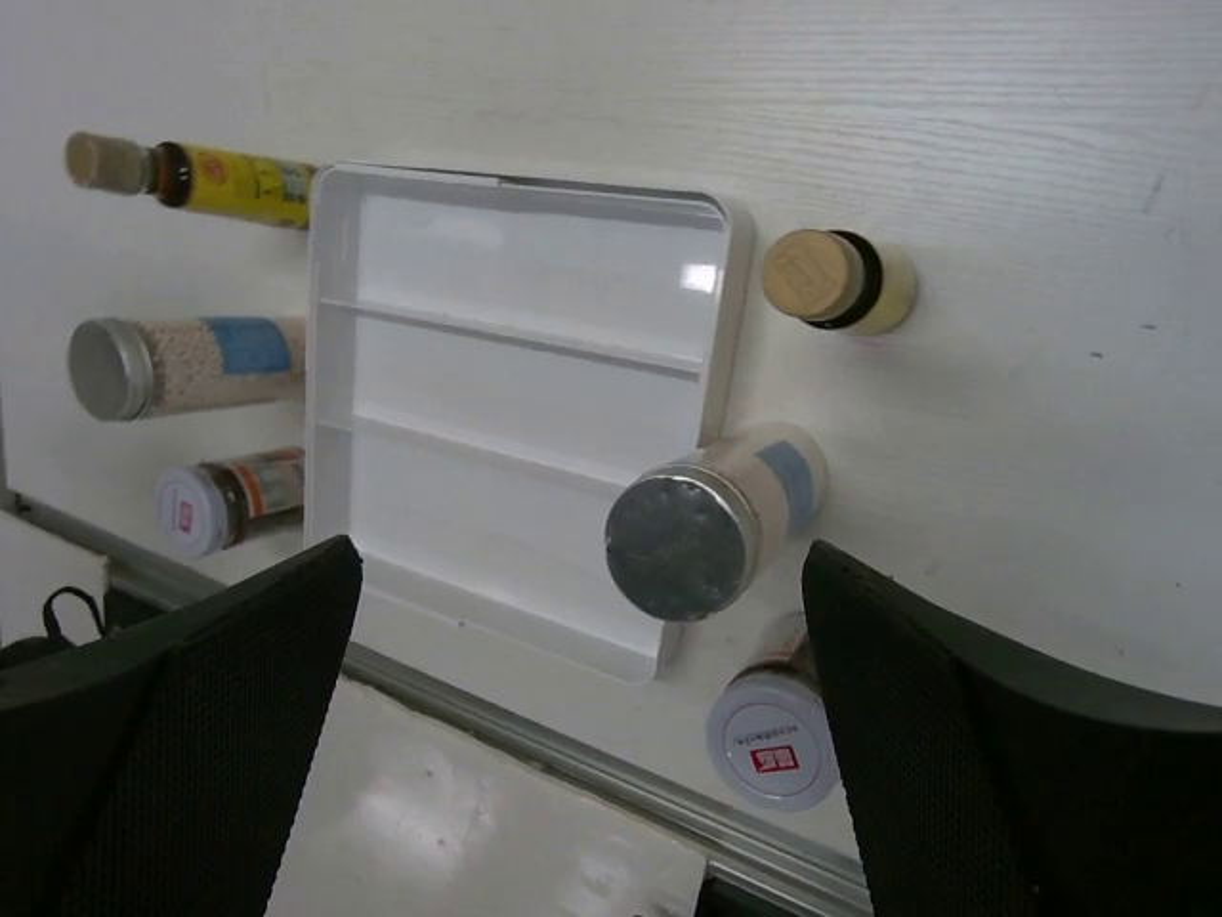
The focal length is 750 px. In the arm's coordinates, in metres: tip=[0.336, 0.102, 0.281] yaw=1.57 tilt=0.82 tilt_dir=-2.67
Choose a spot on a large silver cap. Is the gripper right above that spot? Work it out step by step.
Large silver cap: at (680, 526)
Where the gripper would land: (829, 421)
Gap right in the image ≈ -0.025 m
Gap up in the image ≈ -0.025 m
Image right, in the arm's axes = (cos(yaw), sin(yaw)) = (cos(1.57), sin(1.57)) = (0.001, 1.000)
Image up, in the arm's axes = (-sin(yaw), cos(yaw)) = (-1.000, 0.001)
Move = gap right × image right + gap up × image up = -0.025 × (0.001, 1.000) + (-0.025) × (-1.000, 0.001) = (0.025, -0.025) m
New position = tip + move = (0.336, 0.102) + (0.025, -0.025) = (0.361, 0.077) m
Distance to move = √(0.025² + (-0.025)²) = 0.035 m
Lined up (within 0.02 m)? 0.035 ≥ 0.02, so no
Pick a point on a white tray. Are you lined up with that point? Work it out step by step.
White tray: at (524, 335)
Where the gripper would land: (829, 421)
Gap right in the image ≈ -0.179 m
Gap up in the image ≈ 0.043 m
Image right, in the arm's axes = (cos(yaw), sin(yaw)) = (cos(1.57), sin(1.57)) = (0.001, 1.000)
Image up, in the arm's axes = (-sin(yaw), cos(yaw)) = (-1.000, 0.001)
Move = gap right × image right + gap up × image up = -0.179 × (0.001, 1.000) + 0.043 × (-1.000, 0.001) = (-0.043, -0.179) m
New position = tip + move = (0.336, 0.102) + (-0.043, -0.179) = (0.293, -0.077) m
Distance to move = √((-0.043)² + (-0.179)²) = 0.184 m
Lined up (within 0.02 m)? 0.184 ≥ 0.02, so no
